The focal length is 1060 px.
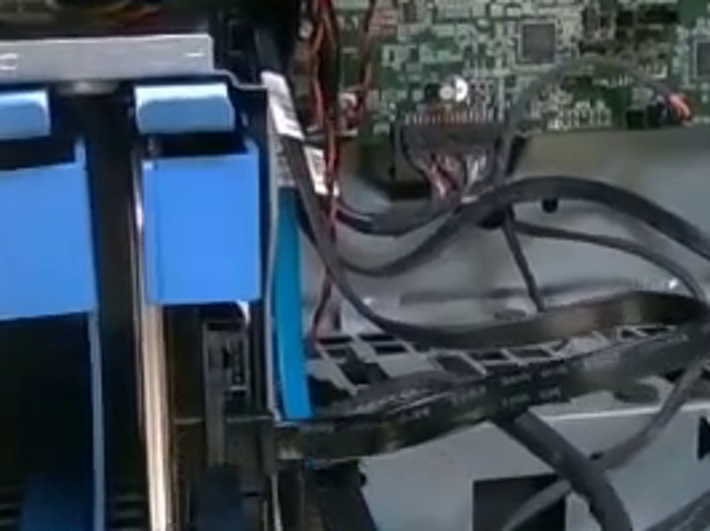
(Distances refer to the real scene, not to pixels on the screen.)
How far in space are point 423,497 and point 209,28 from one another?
0.417ft

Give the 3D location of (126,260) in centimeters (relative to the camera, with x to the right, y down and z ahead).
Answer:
(-4.2, -0.1, 19.3)

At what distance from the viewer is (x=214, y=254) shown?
0.606ft

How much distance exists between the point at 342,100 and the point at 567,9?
78 mm

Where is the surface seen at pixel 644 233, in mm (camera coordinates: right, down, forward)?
(94, -11, 369)

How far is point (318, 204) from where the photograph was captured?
0.328 meters

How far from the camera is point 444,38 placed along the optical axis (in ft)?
1.079

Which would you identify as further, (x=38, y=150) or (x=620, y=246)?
(x=620, y=246)

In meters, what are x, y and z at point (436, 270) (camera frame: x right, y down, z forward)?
(0.026, 0.001, 0.355)

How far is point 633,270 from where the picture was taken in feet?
1.219

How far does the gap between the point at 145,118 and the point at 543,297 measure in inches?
8.51

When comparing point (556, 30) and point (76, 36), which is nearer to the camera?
point (76, 36)

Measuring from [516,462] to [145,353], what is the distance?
11.6cm

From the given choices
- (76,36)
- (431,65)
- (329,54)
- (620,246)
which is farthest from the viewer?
(620,246)

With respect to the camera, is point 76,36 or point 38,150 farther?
point 76,36

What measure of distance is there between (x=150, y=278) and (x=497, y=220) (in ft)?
0.585

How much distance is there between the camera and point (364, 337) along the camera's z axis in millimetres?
336

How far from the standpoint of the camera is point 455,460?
10.59 inches

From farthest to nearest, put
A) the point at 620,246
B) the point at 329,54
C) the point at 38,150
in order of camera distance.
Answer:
the point at 620,246, the point at 329,54, the point at 38,150

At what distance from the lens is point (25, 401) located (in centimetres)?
31.2

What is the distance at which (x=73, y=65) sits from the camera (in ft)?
0.567

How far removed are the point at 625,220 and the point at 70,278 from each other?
0.765ft

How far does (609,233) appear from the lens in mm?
367
